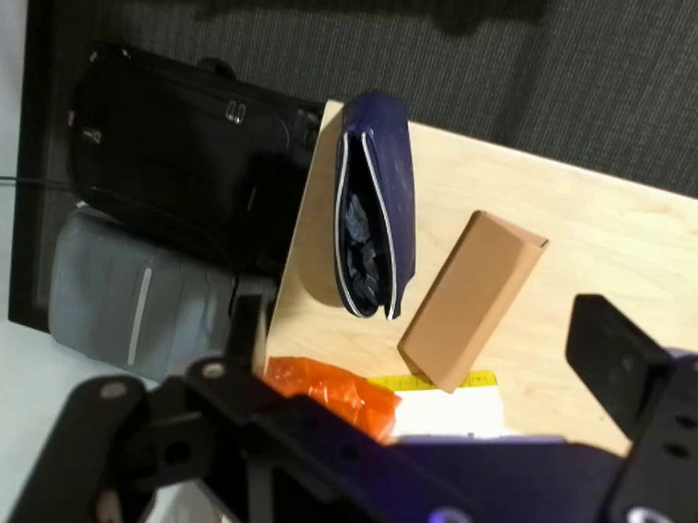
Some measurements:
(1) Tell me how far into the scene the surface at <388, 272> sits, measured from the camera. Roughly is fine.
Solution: roughly 46 cm
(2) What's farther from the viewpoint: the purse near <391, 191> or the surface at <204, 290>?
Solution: the surface at <204, 290>
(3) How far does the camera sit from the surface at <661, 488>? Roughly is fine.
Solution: roughly 8 cm
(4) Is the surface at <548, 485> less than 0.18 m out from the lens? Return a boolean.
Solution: true
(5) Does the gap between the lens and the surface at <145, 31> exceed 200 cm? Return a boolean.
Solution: false
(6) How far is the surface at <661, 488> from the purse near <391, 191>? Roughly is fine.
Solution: roughly 37 cm
